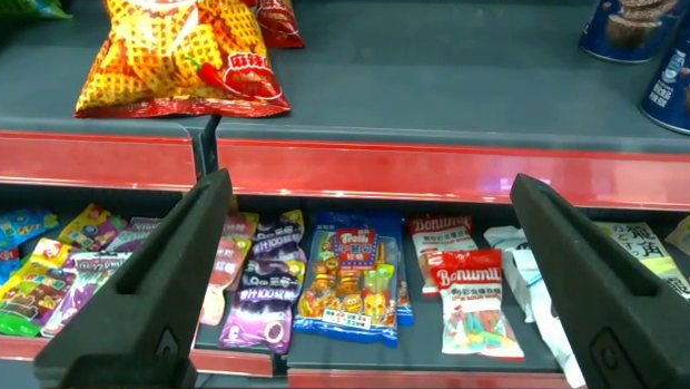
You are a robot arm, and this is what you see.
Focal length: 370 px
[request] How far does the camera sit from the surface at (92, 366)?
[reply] Looks like 0.061 meters.
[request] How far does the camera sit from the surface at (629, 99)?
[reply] Looks like 0.301 meters.
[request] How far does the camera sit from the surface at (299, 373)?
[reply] Looks like 0.507 meters.
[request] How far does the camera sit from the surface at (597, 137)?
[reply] Looks like 0.250 meters.
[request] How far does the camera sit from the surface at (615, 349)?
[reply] Looks like 0.074 meters.
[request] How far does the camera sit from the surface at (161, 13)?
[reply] Looks like 0.232 meters.
